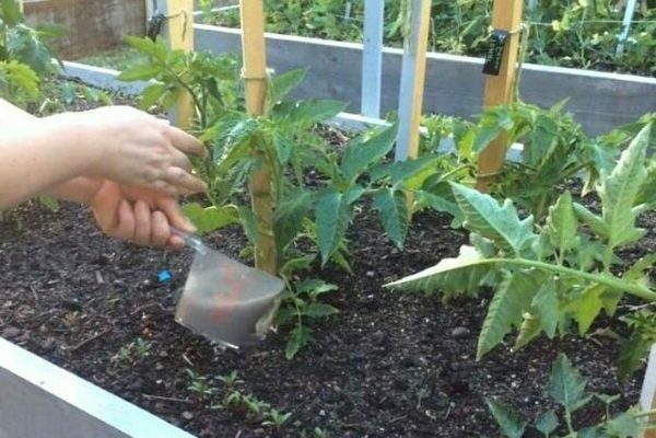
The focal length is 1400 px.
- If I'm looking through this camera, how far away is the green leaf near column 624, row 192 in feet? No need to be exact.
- 4 ft
